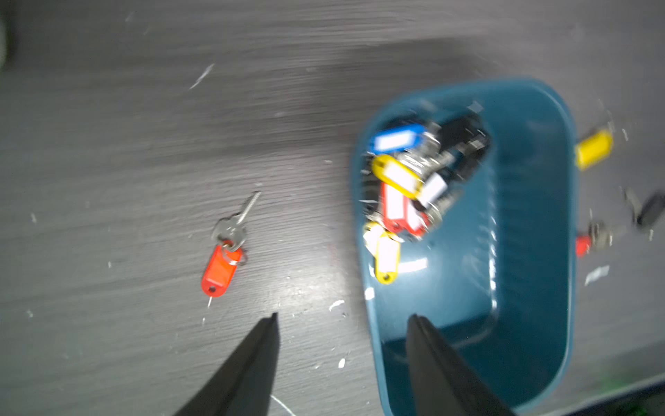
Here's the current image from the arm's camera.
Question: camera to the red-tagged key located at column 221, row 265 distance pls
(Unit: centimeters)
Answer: 19.7 centimeters

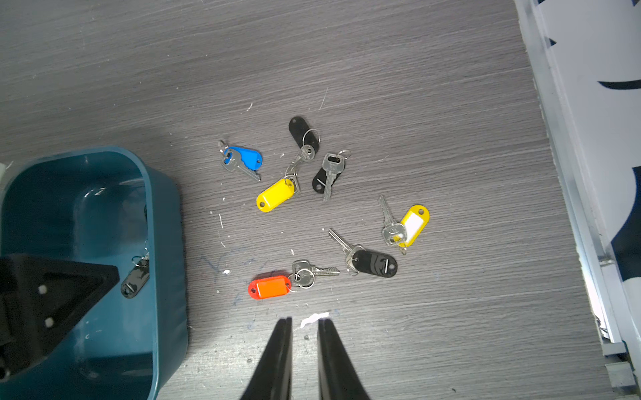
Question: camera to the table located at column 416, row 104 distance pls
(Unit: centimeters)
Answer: 26.5 centimeters

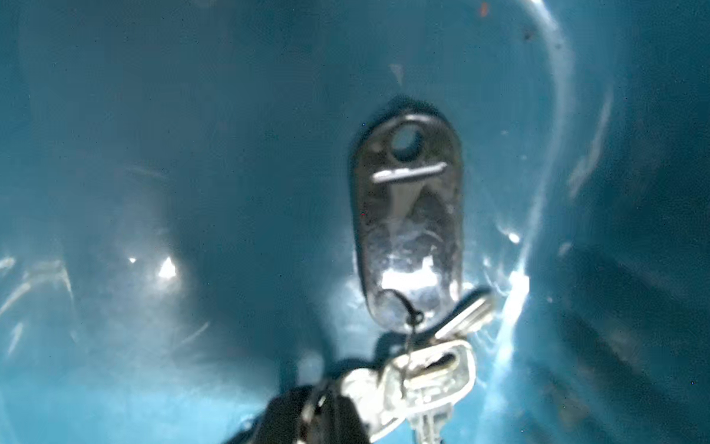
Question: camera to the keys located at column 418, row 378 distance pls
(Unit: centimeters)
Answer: 10.4 centimeters

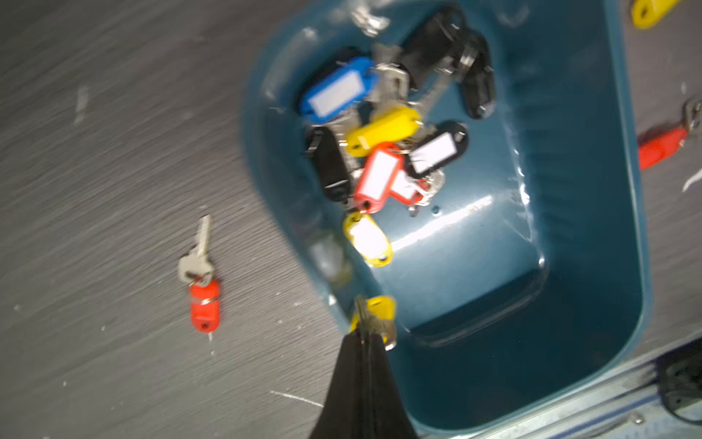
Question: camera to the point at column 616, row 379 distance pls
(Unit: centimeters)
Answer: 25.4 centimeters

